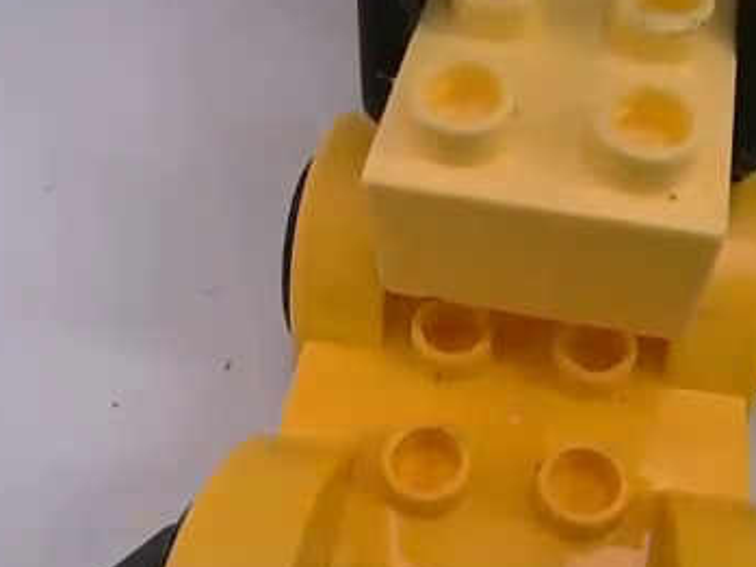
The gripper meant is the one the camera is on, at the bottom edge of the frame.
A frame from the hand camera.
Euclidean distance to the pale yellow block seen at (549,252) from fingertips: 1.5 inches.
